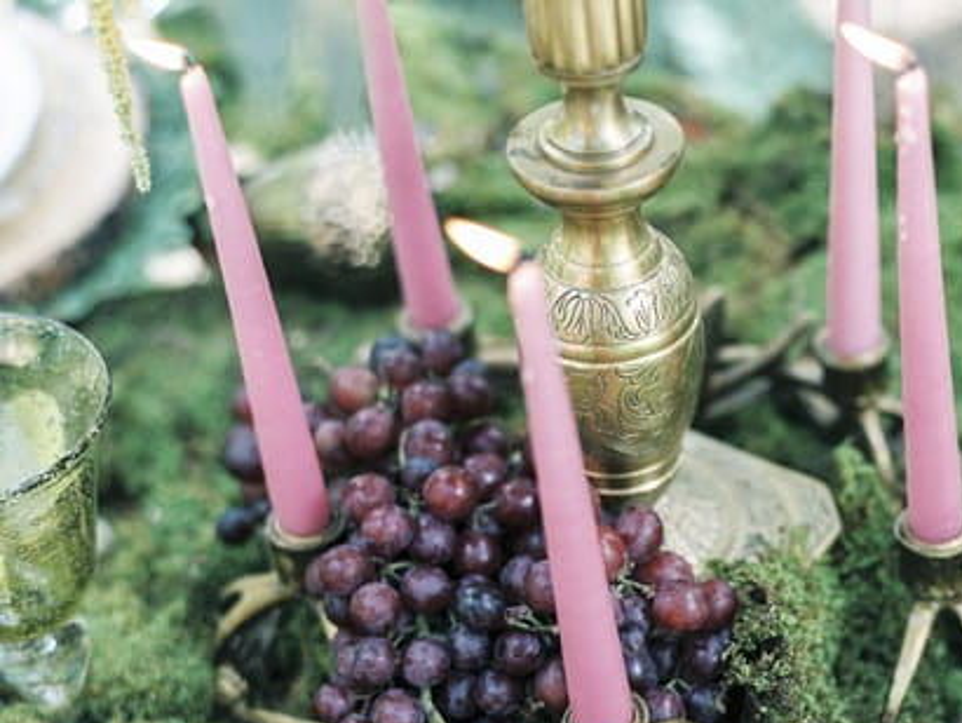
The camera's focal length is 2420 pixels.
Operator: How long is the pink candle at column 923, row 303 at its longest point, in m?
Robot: 0.182 m
